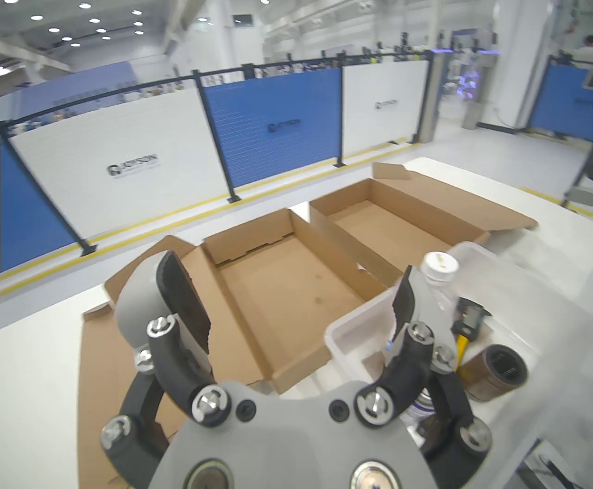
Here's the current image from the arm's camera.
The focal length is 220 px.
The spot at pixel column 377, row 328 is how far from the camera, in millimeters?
The spot at pixel column 377, row 328 sits about 348 mm away.

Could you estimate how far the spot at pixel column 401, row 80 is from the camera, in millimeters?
Around 2634 mm.

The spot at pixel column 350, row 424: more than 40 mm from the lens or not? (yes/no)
Yes.

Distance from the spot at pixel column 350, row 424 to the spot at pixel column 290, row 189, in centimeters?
roughly 260.9 cm

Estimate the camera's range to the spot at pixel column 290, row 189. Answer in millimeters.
Roughly 2545 mm.

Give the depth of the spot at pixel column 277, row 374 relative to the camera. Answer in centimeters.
Looks like 26.2 cm.

